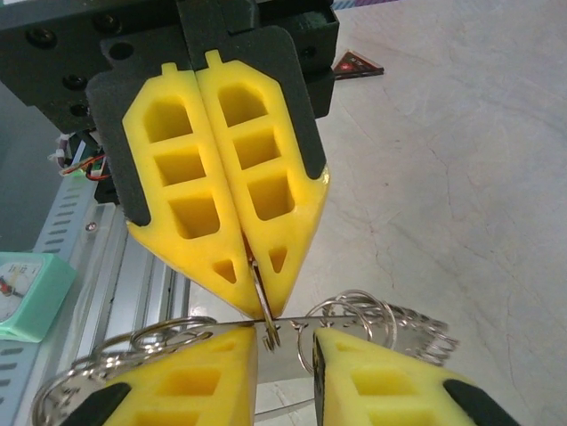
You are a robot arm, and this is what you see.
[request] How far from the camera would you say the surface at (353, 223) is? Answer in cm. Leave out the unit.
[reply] 29.4
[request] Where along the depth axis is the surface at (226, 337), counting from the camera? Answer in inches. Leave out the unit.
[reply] 3.3
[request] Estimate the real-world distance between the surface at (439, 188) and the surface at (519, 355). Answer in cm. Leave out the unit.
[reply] 14.2
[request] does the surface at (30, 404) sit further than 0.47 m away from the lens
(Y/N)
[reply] N
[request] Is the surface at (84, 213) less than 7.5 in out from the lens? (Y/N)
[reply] N
